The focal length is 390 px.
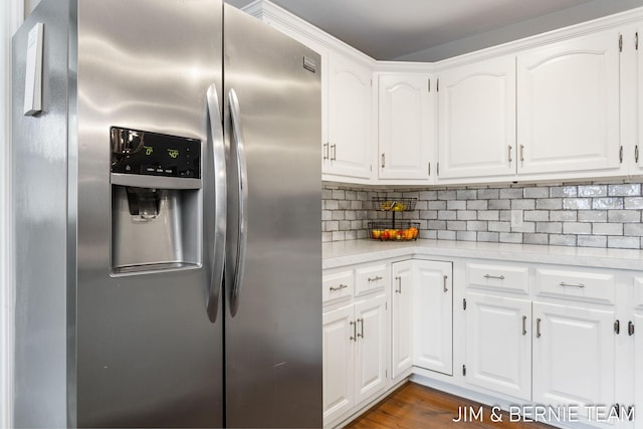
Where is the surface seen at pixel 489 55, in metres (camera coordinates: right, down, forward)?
(1.10, -1.03, 2.52)

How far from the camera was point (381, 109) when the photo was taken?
2689 millimetres

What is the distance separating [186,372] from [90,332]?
281 millimetres

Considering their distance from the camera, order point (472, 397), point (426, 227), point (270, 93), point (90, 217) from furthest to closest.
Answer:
point (426, 227), point (472, 397), point (270, 93), point (90, 217)

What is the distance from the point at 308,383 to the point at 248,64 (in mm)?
1127

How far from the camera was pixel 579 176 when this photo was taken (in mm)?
2223

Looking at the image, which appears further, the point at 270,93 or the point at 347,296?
the point at 347,296

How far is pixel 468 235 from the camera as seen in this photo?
2.92 meters

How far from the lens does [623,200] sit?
2.33m

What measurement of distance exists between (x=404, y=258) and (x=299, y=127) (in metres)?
1.37

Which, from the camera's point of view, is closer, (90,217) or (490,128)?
(90,217)

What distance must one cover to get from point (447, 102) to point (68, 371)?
8.57ft

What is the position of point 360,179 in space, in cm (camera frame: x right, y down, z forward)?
(26, -23, 255)

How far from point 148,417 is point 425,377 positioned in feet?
6.73

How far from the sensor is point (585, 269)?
77.4 inches

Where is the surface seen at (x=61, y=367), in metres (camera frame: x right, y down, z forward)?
(-0.59, 0.35, 0.88)

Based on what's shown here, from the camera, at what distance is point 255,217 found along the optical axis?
3.98 ft

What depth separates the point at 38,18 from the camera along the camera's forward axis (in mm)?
1032

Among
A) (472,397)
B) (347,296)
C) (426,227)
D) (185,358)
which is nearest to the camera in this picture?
(185,358)

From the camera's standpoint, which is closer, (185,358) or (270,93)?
(185,358)

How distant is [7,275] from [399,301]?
1.94 meters

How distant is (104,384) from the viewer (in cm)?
88

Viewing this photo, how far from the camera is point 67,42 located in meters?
0.86
